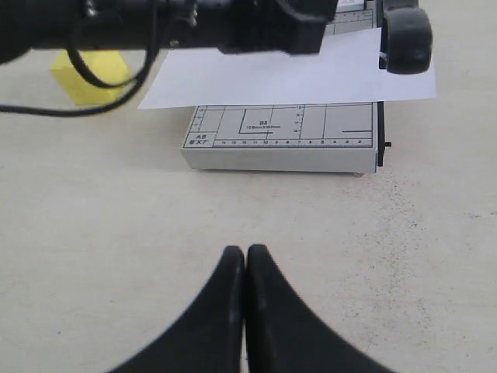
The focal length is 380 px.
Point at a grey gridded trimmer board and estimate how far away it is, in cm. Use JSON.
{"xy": [278, 137], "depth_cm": 34.3}
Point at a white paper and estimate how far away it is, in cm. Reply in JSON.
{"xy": [344, 74], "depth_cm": 37.3}
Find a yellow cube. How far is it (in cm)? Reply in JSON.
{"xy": [107, 65], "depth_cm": 48.4}
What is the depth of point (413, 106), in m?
0.378
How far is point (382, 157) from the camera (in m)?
0.328
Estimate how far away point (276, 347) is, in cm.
6.6
